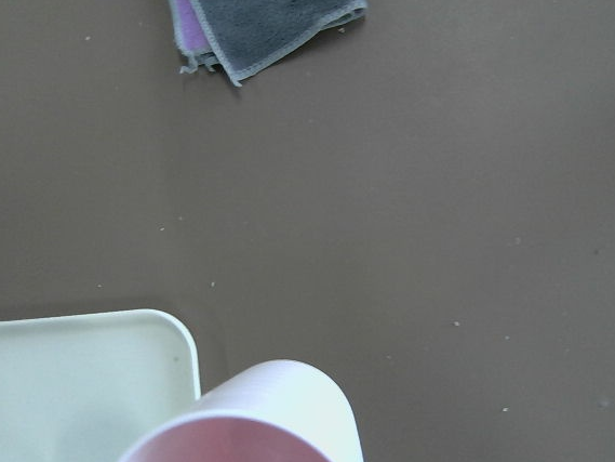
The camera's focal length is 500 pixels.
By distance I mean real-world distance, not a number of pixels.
The Euclidean distance from the spot at pixel (252, 195) to the spot at pixel (272, 252) measures 4.2 centimeters.
Looking through the camera, the spot at pixel (272, 252) is about 34.1 centimeters away.
A straight line from the spot at pixel (121, 280) to the spot at pixel (416, 224) would be 21.0 centimeters long.
Taking depth into account, the spot at pixel (315, 83) and the spot at pixel (121, 365) are 23.7 centimeters apart.
Relative to the camera, the spot at pixel (346, 315) sits at a depth of 33.1 centimeters.
